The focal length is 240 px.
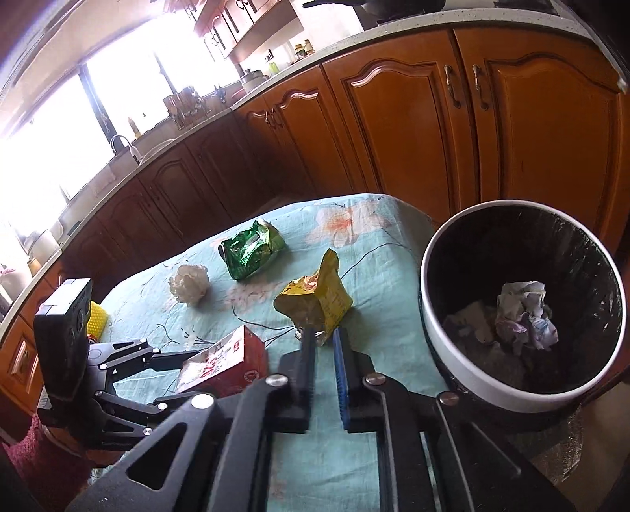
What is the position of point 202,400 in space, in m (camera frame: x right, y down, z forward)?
(-0.039, 0.044, 0.066)

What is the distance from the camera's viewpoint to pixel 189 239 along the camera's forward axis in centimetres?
138.9

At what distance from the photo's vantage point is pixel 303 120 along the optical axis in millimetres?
868

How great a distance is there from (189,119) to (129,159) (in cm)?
53.8

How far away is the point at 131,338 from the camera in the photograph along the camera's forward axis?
12.60 inches

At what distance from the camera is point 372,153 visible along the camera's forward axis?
29.64 inches

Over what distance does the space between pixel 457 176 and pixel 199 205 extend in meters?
1.391

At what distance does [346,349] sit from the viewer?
0.103 meters

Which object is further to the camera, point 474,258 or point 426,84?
point 426,84

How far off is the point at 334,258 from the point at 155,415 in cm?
18.4

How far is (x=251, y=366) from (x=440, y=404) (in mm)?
137

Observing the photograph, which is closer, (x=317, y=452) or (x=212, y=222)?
(x=317, y=452)

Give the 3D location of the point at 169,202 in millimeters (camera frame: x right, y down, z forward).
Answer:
(-916, -410, 1223)

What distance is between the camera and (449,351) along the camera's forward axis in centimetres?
12.8

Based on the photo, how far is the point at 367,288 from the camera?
21.2 cm

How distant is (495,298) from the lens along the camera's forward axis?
0.218 metres

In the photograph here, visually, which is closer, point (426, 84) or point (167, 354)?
point (167, 354)

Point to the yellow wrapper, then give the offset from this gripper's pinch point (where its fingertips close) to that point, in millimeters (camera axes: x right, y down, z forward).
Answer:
(315, 299), offset (-4, -15, 42)
